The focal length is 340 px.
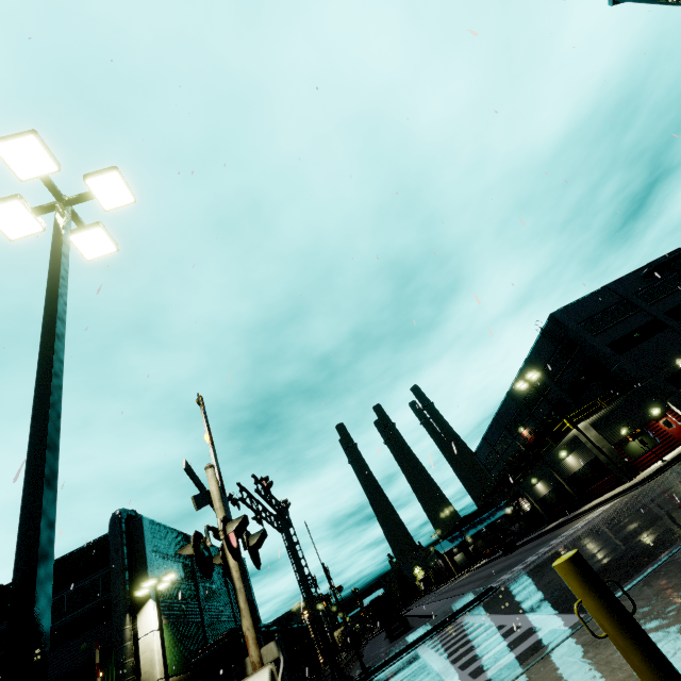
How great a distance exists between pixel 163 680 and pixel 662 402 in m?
41.8

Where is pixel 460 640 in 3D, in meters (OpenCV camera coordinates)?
(4.22, 10.55, 11.99)

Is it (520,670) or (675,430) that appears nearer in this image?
(520,670)

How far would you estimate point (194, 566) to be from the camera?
101 feet

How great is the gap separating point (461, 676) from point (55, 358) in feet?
35.1

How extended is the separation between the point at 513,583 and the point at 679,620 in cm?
1618

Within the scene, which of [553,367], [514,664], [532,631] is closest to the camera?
[514,664]

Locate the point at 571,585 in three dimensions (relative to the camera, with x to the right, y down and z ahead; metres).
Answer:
(1.59, 1.69, 2.34)

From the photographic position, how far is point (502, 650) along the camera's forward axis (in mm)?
7879

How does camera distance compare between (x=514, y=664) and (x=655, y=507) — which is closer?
(x=514, y=664)

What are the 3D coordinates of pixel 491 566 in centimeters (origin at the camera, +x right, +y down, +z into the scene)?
(1784, 2679, 4034)

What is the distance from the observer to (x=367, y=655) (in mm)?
29906

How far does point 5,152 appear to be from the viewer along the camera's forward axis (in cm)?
583

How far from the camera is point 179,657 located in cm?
2336

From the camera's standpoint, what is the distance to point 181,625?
2523 cm

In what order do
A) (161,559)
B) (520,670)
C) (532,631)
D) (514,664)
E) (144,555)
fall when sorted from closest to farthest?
(520,670) → (514,664) → (532,631) → (144,555) → (161,559)

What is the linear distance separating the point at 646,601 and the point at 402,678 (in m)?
11.2

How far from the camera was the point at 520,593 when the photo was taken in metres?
13.1

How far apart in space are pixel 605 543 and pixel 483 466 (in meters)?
58.9

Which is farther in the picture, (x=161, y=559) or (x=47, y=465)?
(x=161, y=559)

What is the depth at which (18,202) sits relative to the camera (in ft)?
20.8

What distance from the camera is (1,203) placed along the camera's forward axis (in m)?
6.24

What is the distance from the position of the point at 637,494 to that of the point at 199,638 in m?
32.3
